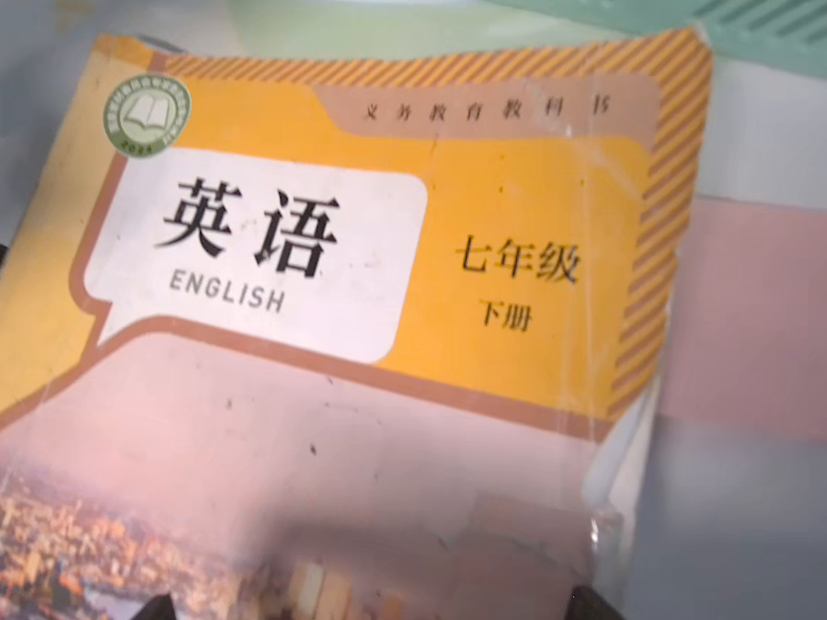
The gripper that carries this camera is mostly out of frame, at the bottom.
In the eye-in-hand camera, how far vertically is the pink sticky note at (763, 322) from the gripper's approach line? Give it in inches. 1.6 inches up
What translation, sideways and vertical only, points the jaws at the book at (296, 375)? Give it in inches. 0.6 inches to the left and 0.9 inches up
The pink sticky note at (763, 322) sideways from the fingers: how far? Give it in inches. 3.7 inches to the right
